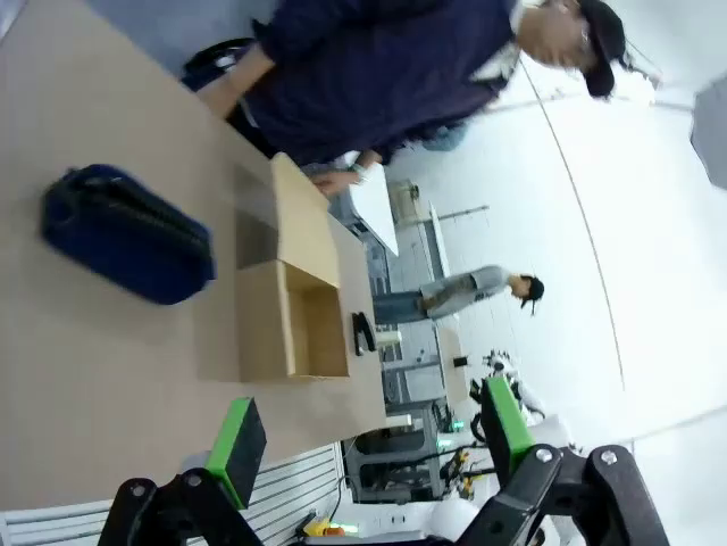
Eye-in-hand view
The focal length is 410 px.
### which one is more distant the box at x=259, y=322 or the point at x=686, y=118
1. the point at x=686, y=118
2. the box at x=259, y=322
1. the point at x=686, y=118

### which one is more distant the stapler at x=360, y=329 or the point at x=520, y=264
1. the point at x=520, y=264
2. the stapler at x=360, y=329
1. the point at x=520, y=264

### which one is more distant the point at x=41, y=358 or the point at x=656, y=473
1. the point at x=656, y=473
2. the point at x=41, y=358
1. the point at x=656, y=473

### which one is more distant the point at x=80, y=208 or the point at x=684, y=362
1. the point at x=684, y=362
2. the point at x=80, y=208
1. the point at x=684, y=362

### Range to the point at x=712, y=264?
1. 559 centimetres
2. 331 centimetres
2. 331 centimetres

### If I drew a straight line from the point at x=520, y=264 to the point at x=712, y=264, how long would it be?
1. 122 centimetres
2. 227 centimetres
2. 227 centimetres

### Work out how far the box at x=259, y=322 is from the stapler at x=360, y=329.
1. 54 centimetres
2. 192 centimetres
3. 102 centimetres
1. 54 centimetres

